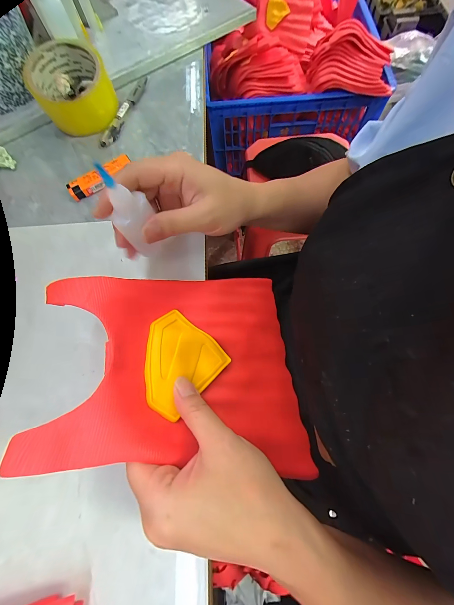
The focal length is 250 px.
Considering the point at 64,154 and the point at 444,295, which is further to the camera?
the point at 64,154

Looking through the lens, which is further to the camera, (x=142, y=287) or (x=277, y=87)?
(x=277, y=87)

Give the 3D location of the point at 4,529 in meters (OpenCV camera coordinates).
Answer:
(-0.169, 0.172, 0.187)

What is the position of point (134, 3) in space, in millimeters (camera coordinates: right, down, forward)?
(-159, -516, 425)

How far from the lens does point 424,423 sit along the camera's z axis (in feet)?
0.348

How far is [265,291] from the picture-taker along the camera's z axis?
286mm

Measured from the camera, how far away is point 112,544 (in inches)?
7.18

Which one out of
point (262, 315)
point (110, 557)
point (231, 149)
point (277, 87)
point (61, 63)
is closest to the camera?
point (110, 557)

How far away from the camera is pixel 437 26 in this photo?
157.1 cm

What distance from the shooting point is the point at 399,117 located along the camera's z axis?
0.560 ft

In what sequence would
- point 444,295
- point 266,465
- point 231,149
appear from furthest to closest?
point 231,149, point 266,465, point 444,295

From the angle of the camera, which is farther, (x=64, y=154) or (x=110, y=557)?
(x=64, y=154)

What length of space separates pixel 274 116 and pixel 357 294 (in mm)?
978

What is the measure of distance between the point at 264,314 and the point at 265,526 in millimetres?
177

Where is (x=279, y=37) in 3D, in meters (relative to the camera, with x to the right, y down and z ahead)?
(0.187, -0.940, 0.874)

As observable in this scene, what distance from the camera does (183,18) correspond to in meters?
0.391

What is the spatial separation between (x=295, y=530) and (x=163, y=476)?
7.9cm

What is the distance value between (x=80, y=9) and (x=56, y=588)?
697mm

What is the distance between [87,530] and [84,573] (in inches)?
0.95

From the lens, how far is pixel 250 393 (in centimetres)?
22.3

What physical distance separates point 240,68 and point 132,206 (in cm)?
98.3

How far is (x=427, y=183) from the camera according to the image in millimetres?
149

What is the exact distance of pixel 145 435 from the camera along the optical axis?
157 millimetres
